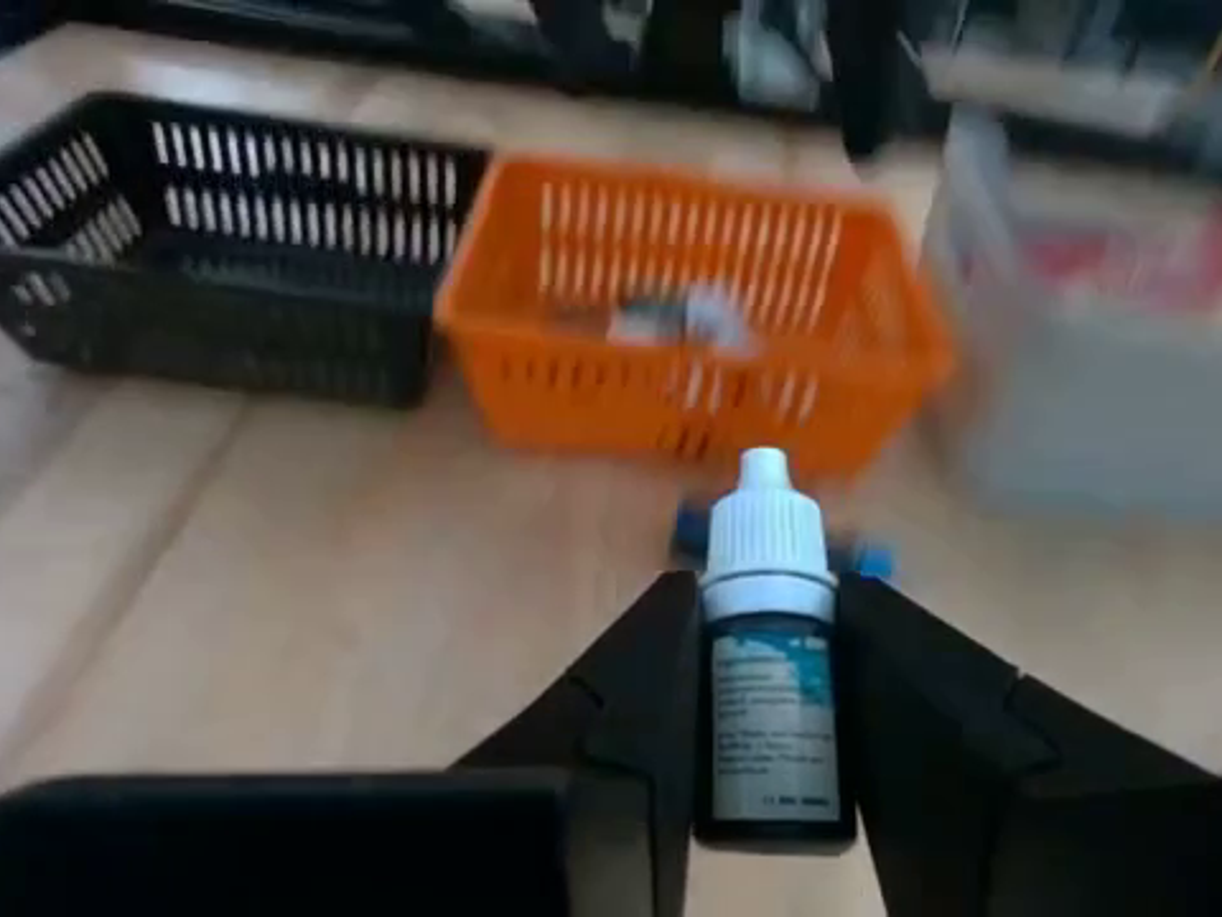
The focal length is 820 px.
Sanity check: how long is the printed label really?
A: 19 mm
B: 89 mm
C: 41 mm
A
narrower than 29 mm, the printed label?
A: No
B: Yes
B
How far is the printed label from where the picture was taken?
A: 48 mm
B: 90 mm
B
